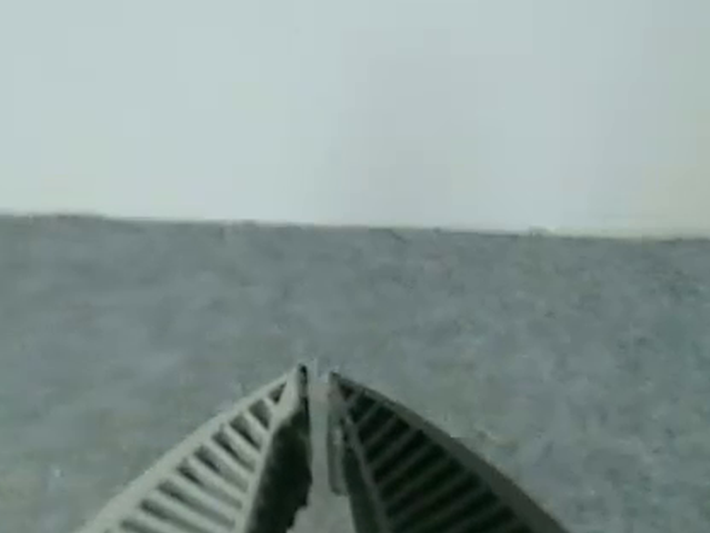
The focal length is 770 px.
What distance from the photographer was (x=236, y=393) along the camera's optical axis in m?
0.401

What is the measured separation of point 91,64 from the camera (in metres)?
0.437

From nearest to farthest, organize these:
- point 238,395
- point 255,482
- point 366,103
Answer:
point 255,482 → point 238,395 → point 366,103

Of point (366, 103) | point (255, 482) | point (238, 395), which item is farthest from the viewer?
point (366, 103)

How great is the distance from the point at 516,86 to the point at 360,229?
0.436 feet

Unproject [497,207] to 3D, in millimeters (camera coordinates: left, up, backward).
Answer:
(-100, 41, -536)

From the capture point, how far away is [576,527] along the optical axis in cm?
36.1

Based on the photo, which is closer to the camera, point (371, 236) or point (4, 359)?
point (4, 359)

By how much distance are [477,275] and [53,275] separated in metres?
0.249

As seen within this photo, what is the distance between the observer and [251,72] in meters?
0.447

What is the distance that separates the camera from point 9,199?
1.633 feet

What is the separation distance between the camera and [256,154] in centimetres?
49.2

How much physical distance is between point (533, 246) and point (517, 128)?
7.8 cm

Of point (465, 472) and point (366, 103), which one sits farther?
point (366, 103)

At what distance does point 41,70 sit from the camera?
439mm

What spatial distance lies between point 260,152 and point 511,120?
0.159 meters

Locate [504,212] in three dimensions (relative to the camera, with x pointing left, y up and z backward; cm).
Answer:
(-10.5, 3.8, -53.9)

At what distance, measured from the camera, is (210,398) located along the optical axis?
39.7cm

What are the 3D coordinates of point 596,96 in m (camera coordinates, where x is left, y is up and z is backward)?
(-0.148, 0.104, -0.468)

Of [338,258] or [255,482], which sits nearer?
[255,482]

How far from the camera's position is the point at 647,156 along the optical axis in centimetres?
50.4

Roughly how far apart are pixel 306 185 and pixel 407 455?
0.415 metres

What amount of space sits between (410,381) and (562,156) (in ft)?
0.637
